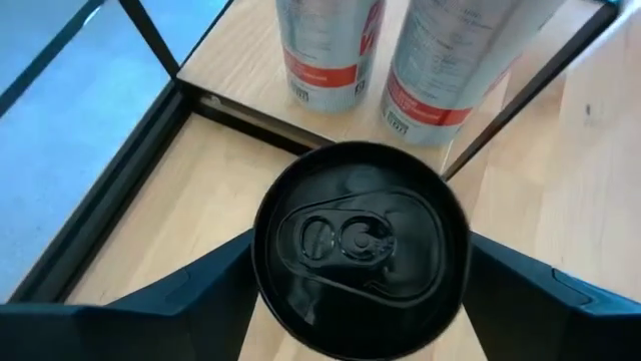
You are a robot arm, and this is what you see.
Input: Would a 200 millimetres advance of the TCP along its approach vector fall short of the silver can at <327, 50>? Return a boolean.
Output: False
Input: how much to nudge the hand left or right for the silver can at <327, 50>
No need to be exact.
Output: 9 millimetres left
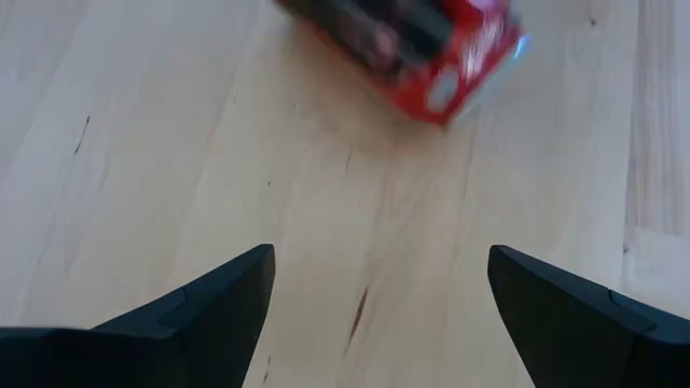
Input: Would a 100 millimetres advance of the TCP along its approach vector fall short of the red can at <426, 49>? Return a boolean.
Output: False
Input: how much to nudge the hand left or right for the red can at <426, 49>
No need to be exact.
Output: 24 millimetres right
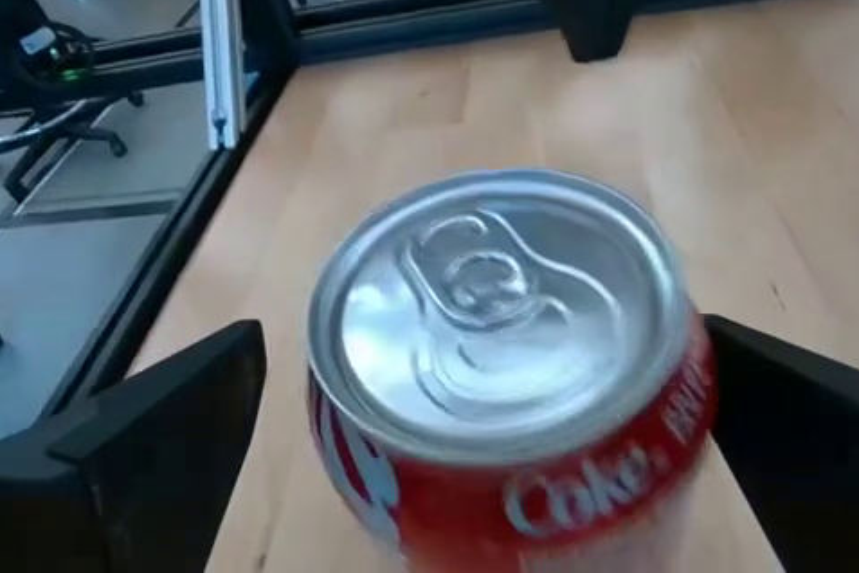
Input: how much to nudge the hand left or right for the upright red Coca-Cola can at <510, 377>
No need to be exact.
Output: 2 millimetres right
